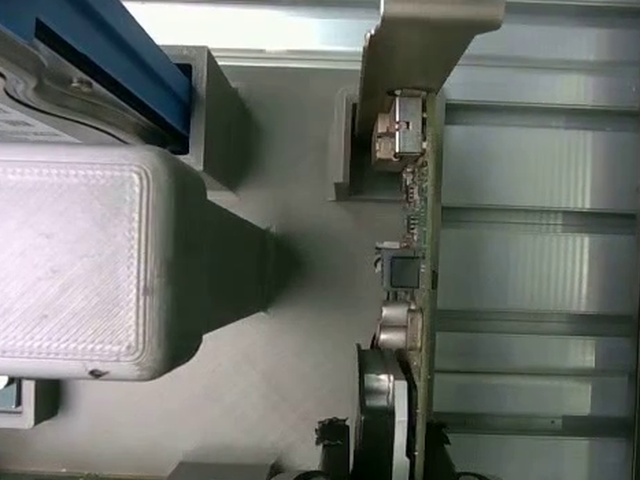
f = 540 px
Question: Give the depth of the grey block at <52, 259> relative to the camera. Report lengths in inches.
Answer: 2.5 in

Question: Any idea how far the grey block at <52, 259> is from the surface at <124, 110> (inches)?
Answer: 3.3 in

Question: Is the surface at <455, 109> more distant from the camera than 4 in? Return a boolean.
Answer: true

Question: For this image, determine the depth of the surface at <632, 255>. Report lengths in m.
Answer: 0.200 m

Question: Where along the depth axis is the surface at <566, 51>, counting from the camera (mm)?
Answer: 207 mm

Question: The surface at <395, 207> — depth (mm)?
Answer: 204 mm

